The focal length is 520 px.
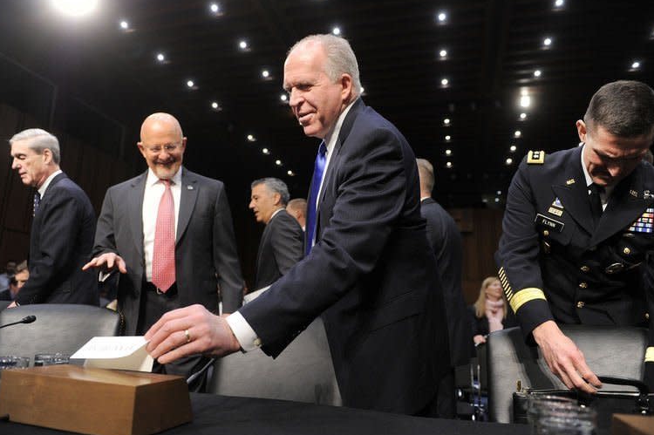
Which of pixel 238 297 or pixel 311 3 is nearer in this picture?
pixel 238 297

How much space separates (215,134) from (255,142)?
0.89m

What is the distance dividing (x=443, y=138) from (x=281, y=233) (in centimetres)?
738

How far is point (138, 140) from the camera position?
9514mm

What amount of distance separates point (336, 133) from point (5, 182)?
7263 mm

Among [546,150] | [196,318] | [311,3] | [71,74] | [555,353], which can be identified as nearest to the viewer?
[196,318]

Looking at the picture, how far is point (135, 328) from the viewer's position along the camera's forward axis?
2117mm

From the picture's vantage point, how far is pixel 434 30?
687 cm

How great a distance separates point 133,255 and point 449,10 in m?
5.61

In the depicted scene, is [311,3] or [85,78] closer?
[311,3]

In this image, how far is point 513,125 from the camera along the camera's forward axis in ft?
31.3

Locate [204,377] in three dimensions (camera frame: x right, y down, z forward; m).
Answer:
(-0.51, 0.67, 2.16)

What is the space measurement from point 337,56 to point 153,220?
126cm

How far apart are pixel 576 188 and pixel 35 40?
7730 millimetres

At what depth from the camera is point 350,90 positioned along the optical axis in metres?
1.44

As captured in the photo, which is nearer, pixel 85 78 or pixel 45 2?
pixel 45 2

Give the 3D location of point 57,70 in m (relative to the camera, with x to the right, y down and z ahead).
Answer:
(-3.94, -2.16, 7.57)

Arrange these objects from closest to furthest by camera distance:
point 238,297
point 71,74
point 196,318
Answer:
point 196,318
point 238,297
point 71,74

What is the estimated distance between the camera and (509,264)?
4.96 feet

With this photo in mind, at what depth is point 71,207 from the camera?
260 cm

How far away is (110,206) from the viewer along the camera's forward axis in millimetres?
2340

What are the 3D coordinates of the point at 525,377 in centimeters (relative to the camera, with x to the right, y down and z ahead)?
(48, 39, 125)

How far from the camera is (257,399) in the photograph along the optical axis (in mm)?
1055
